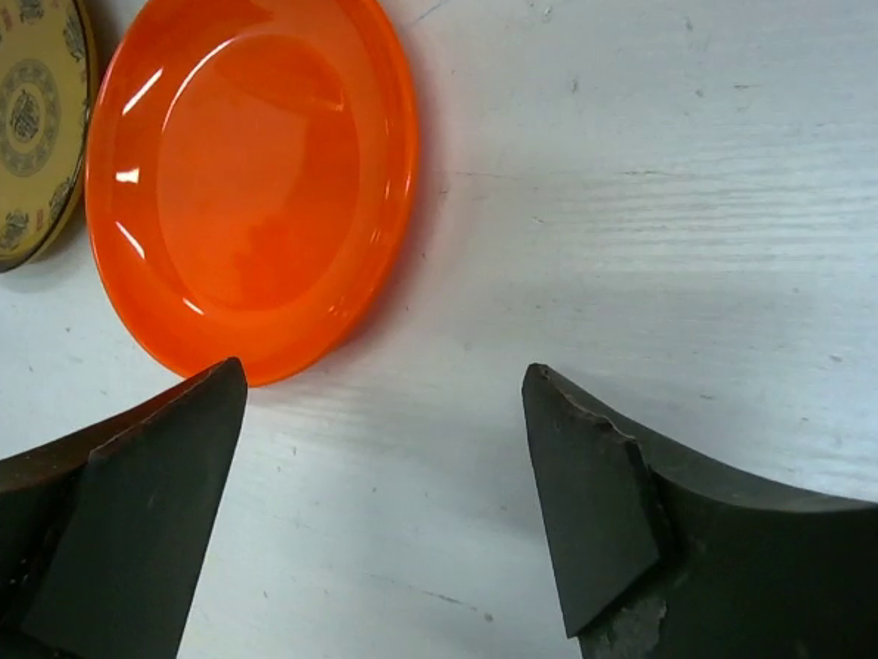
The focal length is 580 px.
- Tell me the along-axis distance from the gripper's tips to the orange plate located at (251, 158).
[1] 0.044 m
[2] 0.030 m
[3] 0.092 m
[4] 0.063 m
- 3
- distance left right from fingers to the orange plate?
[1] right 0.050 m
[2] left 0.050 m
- 2
